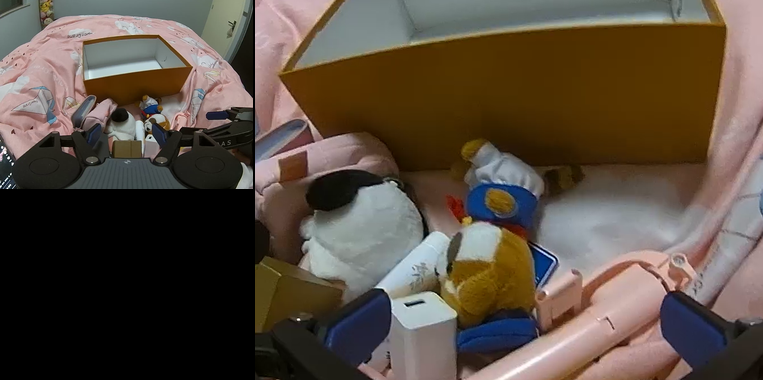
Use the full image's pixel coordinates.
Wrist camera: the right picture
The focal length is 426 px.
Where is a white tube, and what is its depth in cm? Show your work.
Position in the image: (411, 265)
Edge pixels: (406, 256), (436, 288)
Apparent size = √((436 − 406)² + (288 − 256)²) = 44 px
Physical size ≈ 2.8 cm
Depth = focal length × physical size / apparent size = 426 × 2.8 / 44 = 27.1 cm
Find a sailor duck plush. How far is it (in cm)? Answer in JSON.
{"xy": [502, 197], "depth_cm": 25.4}
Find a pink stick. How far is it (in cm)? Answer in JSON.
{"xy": [593, 322], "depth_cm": 23.2}
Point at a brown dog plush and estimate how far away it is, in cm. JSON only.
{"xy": [491, 270], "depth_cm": 22.6}
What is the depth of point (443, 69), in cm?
24.4
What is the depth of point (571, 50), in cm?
22.4
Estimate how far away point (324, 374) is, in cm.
6.2
